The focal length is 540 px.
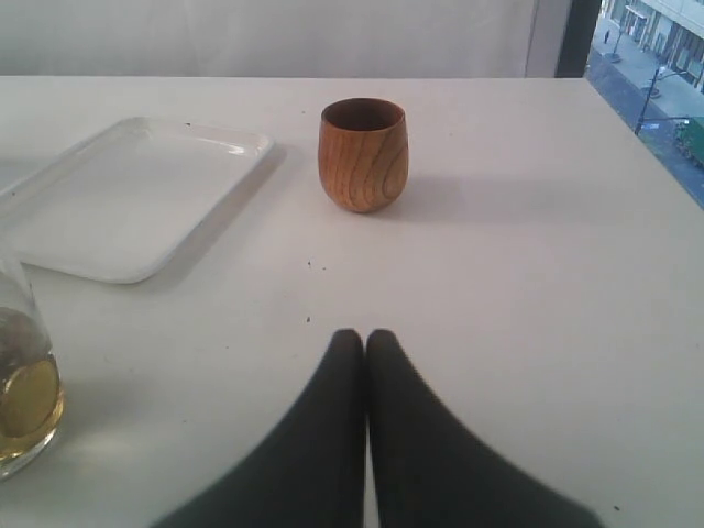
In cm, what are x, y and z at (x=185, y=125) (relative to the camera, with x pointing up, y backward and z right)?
(12.0, -57.1, -17.4)

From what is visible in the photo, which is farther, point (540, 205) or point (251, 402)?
point (540, 205)

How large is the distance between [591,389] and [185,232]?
0.300 m

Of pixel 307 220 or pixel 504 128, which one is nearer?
pixel 307 220

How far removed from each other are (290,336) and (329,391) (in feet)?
0.838

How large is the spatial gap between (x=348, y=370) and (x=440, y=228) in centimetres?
35.2

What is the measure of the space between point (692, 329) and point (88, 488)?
35.9 centimetres

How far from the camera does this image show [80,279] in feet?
1.260

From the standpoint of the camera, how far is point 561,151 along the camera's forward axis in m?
0.552

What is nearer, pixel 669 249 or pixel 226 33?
pixel 669 249

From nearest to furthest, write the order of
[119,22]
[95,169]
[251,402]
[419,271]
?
[251,402] → [419,271] → [95,169] → [119,22]

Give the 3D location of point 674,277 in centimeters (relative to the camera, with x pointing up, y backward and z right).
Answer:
(-2.7, -39.2, 23.2)

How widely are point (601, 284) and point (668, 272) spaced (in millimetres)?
56

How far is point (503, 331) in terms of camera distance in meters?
0.346

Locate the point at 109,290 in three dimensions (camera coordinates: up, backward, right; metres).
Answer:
(-0.035, -0.375, -0.166)

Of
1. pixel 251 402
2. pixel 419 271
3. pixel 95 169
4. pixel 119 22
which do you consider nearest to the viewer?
pixel 251 402

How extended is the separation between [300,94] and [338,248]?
0.323 meters

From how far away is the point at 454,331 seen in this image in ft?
1.133

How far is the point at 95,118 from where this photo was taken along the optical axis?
607 mm

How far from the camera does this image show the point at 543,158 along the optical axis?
1.765 ft

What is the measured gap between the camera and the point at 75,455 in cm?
27.4

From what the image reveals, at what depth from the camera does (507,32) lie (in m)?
0.706

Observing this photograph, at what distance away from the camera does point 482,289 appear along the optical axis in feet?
1.242
